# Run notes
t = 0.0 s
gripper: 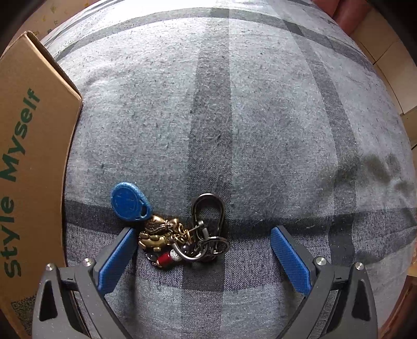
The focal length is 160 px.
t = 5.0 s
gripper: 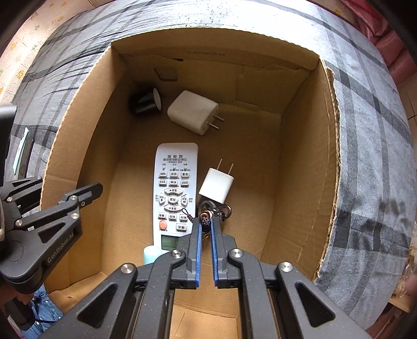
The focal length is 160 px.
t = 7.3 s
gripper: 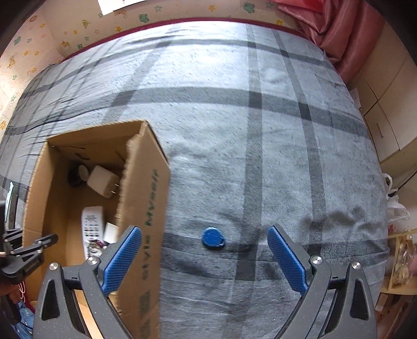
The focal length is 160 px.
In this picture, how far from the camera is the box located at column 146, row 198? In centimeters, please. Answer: 16
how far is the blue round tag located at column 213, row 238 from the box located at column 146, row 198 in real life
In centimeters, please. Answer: 11
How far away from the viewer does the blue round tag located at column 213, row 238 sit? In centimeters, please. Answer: 21
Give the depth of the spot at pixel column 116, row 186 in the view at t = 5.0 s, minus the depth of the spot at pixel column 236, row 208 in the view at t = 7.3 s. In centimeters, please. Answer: -3
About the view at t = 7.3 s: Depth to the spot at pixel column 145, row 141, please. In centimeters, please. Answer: 15
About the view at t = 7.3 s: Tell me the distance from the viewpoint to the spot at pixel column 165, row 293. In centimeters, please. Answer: 19
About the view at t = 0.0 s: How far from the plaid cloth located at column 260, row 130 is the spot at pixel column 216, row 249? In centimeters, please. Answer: 8
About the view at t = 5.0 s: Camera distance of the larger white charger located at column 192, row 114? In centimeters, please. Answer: 17
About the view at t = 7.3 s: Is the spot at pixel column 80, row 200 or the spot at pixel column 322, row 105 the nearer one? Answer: spot at pixel column 80, row 200
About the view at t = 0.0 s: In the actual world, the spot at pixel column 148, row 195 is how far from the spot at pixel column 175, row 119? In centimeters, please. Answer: 5
